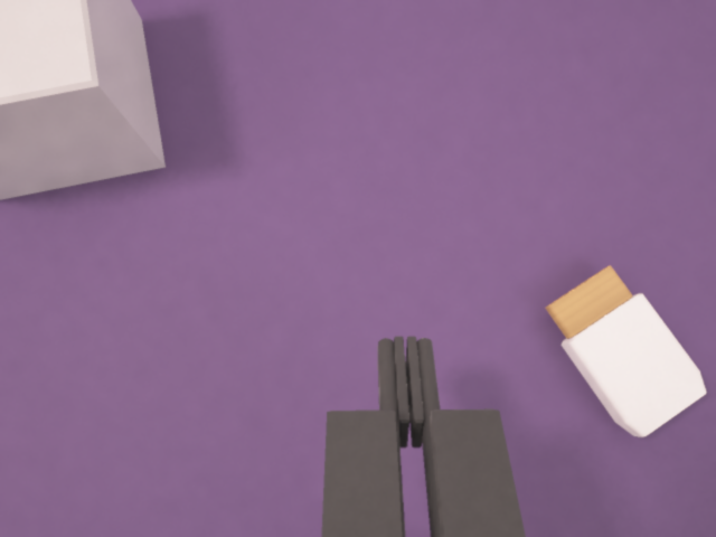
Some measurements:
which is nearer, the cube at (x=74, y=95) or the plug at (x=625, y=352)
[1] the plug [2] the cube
2

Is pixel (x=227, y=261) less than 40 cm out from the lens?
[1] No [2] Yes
2

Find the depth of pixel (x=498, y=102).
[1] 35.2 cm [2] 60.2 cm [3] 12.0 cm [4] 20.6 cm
4

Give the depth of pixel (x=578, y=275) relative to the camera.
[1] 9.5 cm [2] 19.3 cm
2

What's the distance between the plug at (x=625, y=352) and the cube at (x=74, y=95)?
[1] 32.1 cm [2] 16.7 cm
2

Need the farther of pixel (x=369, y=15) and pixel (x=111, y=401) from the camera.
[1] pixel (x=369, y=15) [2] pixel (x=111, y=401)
1

